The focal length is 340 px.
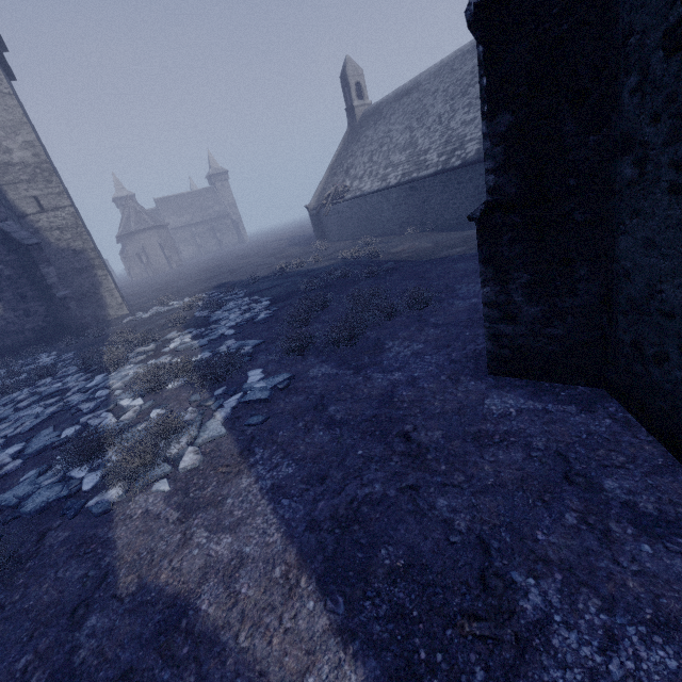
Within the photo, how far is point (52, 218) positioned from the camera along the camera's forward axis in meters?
18.8

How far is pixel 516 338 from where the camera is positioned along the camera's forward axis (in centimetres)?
438

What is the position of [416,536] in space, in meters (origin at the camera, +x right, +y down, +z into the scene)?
(0.65, 1.70, 2.96)

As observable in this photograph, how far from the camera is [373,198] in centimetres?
2248

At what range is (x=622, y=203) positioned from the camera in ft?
9.93

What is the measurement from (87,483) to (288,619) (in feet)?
11.7

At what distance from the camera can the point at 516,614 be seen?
2277mm

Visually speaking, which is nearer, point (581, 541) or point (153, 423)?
point (581, 541)

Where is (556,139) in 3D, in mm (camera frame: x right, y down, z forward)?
(2063, -1930, 3260)

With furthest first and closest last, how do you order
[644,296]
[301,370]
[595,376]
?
[301,370] > [595,376] > [644,296]

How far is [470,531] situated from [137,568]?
10.7ft

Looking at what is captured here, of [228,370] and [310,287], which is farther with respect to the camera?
[310,287]

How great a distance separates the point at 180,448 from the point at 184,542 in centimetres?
181

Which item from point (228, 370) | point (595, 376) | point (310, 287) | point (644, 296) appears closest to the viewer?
point (644, 296)

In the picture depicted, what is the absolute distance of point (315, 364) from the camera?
267 inches

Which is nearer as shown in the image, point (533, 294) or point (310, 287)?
point (533, 294)

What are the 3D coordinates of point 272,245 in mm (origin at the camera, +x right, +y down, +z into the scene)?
(-8995, -12481, 44625)

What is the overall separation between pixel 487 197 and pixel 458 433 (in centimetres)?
272

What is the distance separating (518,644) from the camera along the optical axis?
2137 millimetres

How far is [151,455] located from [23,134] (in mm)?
22421

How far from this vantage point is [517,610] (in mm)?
2297

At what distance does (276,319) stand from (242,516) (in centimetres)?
755

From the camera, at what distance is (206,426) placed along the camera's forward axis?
18.0 feet
